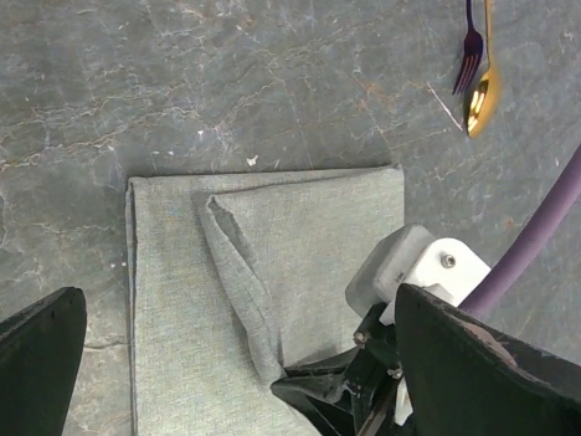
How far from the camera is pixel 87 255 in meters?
0.315

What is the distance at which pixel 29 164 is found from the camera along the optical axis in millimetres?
289

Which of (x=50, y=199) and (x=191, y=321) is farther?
(x=191, y=321)

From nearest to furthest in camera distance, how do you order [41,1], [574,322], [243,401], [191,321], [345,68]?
[41,1], [191,321], [243,401], [345,68], [574,322]

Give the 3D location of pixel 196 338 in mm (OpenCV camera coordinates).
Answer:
(-66, 84, 370)

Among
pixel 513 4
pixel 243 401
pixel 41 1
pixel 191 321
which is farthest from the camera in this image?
pixel 513 4

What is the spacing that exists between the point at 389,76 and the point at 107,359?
1.064 ft

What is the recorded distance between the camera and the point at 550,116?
65.8 cm

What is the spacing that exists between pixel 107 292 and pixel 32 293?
4.5 centimetres

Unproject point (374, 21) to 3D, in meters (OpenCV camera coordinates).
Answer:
(0.068, -0.163, 0.455)

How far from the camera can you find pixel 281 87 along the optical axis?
39.9cm

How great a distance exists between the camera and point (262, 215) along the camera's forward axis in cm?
39.7

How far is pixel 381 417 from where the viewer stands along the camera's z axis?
0.242m

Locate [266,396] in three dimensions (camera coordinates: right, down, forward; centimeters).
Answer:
(-1.9, 13.9, 41.4)

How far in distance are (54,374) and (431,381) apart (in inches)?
3.35

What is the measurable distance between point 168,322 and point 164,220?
0.069m

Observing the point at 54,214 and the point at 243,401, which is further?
the point at 243,401

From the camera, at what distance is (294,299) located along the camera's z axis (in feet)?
1.392

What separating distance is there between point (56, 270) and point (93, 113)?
0.312 feet

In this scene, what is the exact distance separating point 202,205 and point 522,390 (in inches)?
11.75

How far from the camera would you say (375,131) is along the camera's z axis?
1.535 feet

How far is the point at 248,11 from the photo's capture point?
0.375 m
